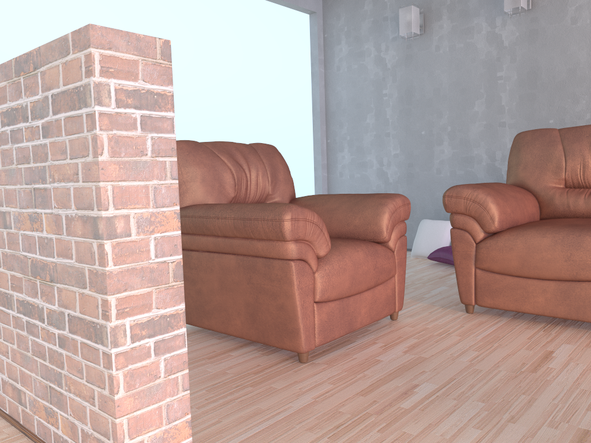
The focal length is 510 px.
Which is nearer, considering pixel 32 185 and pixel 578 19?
pixel 32 185

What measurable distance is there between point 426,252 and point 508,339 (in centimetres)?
205

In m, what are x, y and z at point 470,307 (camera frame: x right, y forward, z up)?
(0.89, 2.59, -0.43)

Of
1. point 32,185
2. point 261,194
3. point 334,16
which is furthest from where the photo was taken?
point 334,16

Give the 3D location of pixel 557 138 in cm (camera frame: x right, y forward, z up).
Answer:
(151, 295, 48)

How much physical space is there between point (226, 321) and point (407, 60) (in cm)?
328

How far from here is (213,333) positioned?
241cm

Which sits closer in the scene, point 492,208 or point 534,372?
point 534,372

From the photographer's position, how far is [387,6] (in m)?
4.65

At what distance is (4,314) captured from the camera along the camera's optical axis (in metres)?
1.53

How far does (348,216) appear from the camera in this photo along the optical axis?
2.49 m

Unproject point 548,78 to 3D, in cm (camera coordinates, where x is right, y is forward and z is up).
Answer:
(189, 383, 107)

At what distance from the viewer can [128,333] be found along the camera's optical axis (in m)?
1.15

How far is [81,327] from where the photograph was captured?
1.21m

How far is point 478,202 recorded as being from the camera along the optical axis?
8.14ft

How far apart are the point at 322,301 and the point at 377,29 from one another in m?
3.49

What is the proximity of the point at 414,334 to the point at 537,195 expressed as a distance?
125cm

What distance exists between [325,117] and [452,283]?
2.51 m

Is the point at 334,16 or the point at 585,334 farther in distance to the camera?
the point at 334,16

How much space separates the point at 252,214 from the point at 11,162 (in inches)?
32.6

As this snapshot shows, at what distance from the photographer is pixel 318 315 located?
2.01 meters

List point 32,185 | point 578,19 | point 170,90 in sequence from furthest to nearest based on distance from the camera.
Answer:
point 578,19
point 32,185
point 170,90

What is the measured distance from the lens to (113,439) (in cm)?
115
